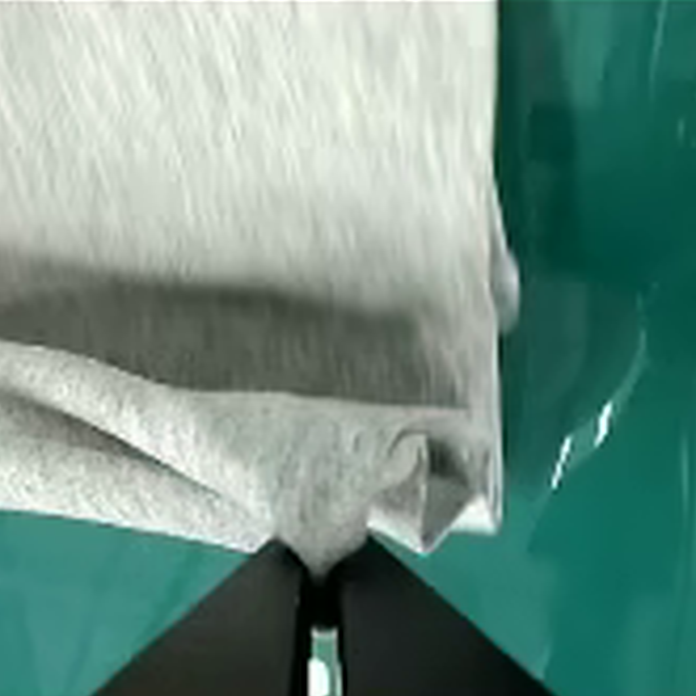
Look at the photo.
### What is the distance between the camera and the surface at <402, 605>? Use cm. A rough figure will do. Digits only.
13

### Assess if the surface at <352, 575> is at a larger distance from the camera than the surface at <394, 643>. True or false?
true

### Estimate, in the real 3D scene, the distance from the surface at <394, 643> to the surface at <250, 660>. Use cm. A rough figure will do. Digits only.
2

